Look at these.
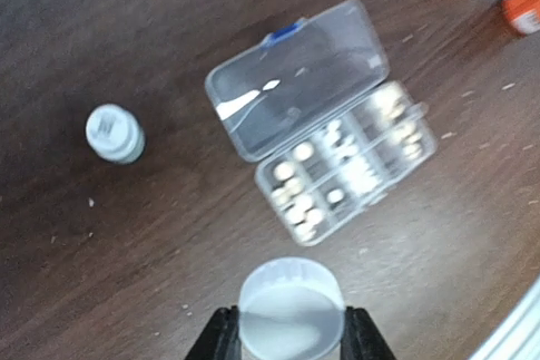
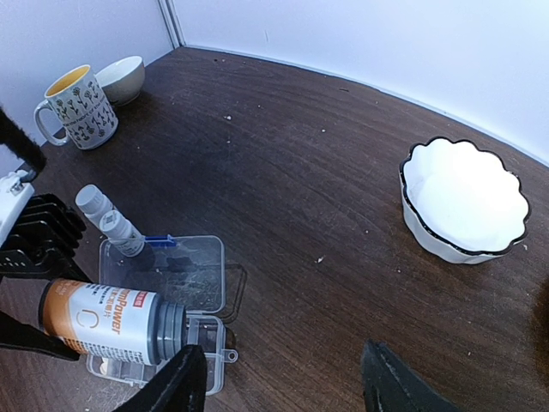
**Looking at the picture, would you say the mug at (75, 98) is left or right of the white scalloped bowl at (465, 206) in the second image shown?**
Left.

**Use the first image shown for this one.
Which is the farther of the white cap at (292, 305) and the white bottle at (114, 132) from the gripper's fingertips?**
The white bottle.

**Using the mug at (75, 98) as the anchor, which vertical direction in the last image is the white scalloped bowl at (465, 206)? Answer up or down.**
Down.

